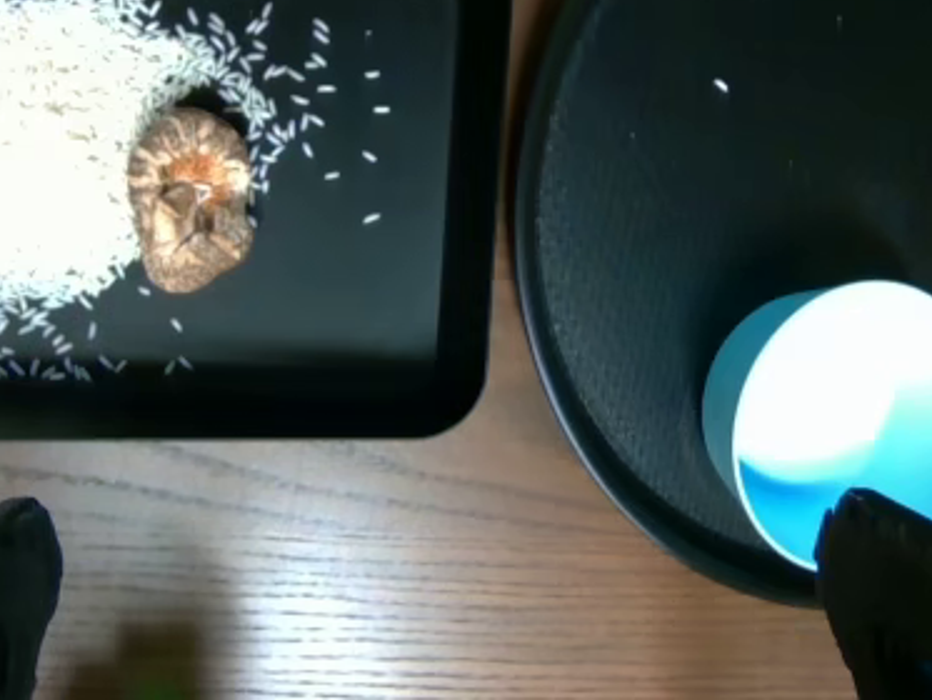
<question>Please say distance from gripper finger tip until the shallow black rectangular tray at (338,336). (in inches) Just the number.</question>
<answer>9.1</answer>
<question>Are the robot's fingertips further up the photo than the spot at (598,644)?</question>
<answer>yes</answer>
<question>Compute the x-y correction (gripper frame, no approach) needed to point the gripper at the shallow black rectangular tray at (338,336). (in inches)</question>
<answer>left by 1.6; down by 3.9</answer>
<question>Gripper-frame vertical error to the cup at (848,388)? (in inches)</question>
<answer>down by 5.6</answer>
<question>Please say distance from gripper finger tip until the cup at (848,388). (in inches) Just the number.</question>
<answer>12.8</answer>
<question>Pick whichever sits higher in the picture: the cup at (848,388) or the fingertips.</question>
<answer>the cup at (848,388)</answer>
